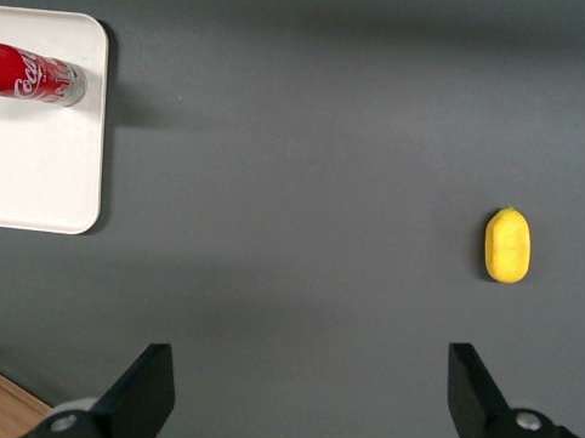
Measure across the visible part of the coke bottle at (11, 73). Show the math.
Real size ~ 4.8 cm
Edges: (8, 95), (16, 47)
Size in the image = sqrt((16 - 8)**2 + (95 - 47)**2) = 49 px
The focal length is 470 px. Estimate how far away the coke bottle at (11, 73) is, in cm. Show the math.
Distance from the camera = focal length * real size / size in the image = 470 * 4.8 / 49 = 46.0 cm
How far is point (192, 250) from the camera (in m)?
0.581
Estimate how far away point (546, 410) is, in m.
0.588
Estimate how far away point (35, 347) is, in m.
0.598
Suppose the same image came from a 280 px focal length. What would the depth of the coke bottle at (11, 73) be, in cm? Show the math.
Distance from the camera = focal length * real size / size in the image = 280 * 4.8 / 49 = 27.4 cm
